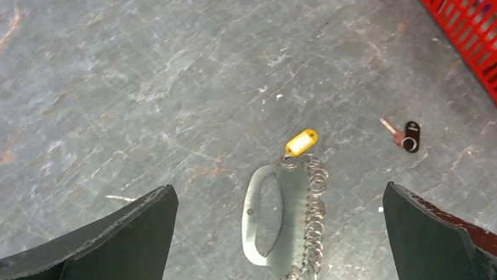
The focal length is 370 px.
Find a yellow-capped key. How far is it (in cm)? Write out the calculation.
Pixel: (304, 139)
Edges: (287, 154), (316, 131)
Apparent span = sqrt((316 - 287)^2 + (154 - 131)^2) = 37 px
Physical span ≈ 5.1 cm
Distance = focal length * physical span / apparent span = 370 * 5.1 / 37 = 51.0 cm
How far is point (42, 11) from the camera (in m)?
0.52
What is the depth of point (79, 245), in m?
0.09
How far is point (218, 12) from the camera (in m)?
0.55
